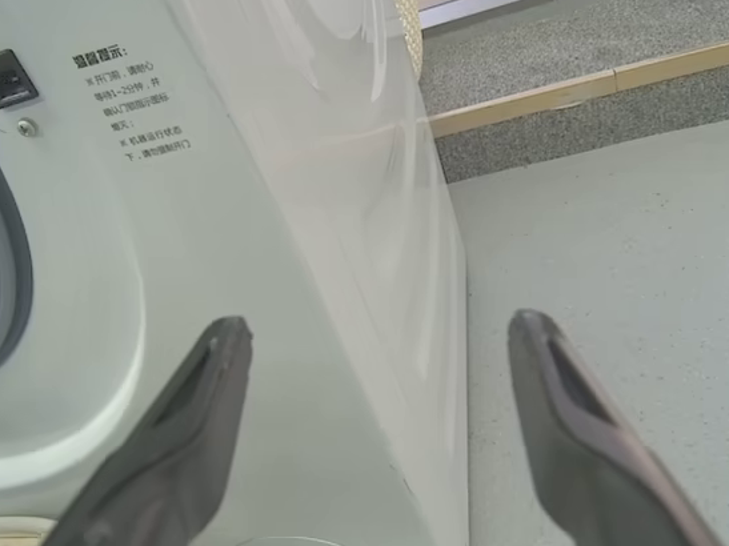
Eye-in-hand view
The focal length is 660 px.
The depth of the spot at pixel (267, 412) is 14.8 inches.
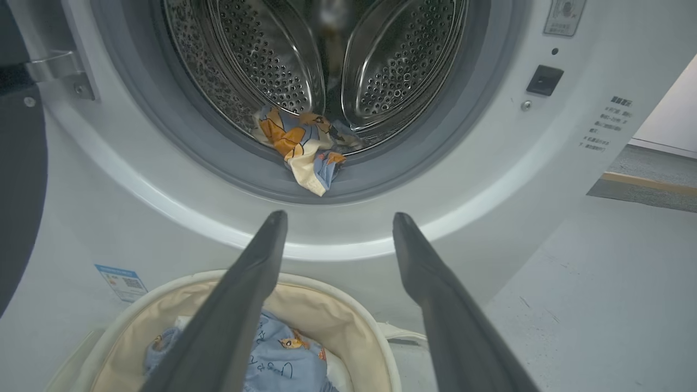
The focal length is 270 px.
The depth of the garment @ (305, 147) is 12.3 inches.
